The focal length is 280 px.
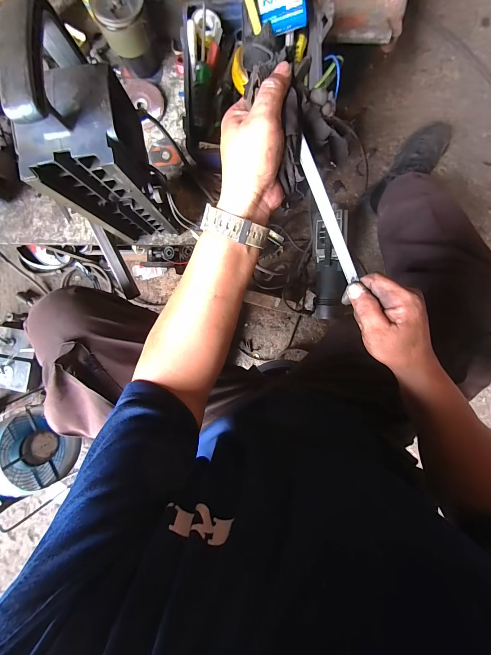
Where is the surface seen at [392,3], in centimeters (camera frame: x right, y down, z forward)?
(29.0, -64.4, 50.0)

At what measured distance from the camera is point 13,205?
53.9cm

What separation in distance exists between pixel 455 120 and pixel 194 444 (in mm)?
1118

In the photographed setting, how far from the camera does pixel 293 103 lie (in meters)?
0.244

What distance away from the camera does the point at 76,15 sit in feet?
1.691

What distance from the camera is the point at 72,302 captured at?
1.200ft

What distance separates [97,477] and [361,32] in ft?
2.704

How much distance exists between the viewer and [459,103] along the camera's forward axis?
30.50 inches

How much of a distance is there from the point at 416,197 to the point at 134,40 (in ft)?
2.100

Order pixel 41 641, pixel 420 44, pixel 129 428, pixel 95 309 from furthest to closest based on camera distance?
pixel 420 44 → pixel 95 309 → pixel 129 428 → pixel 41 641

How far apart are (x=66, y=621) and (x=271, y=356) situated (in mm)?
712

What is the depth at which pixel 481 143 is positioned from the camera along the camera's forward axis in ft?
2.546

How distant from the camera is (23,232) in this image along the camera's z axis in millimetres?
544

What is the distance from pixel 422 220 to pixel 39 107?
653 mm

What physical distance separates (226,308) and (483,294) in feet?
1.374

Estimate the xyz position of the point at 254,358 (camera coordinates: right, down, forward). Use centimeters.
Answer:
(2.8, 9.0, 84.1)

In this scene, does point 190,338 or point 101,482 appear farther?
point 190,338

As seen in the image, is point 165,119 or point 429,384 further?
point 165,119

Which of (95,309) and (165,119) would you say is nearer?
(95,309)

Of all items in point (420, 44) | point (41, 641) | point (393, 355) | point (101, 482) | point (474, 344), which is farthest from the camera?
point (420, 44)

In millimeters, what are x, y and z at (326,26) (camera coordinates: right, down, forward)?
(136, -508, 429)

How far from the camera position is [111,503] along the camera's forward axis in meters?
0.212

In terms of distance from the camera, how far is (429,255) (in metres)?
0.516
